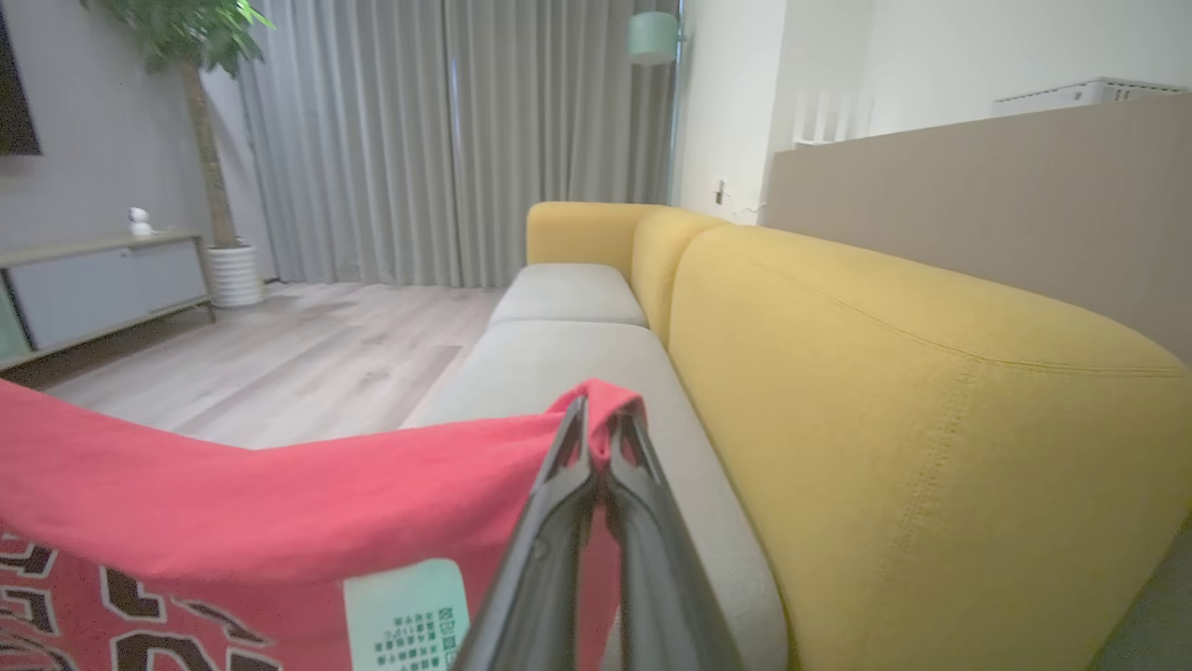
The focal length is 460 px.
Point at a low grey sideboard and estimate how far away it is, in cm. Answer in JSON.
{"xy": [85, 290], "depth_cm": 177.0}
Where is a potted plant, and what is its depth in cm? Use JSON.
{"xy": [192, 35], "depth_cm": 227.3}
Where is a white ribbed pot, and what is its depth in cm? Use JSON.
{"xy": [234, 262], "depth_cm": 269.5}
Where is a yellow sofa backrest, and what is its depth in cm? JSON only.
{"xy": [950, 430], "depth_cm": 37.9}
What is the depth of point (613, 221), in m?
2.540
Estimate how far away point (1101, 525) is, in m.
0.376
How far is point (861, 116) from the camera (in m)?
1.393
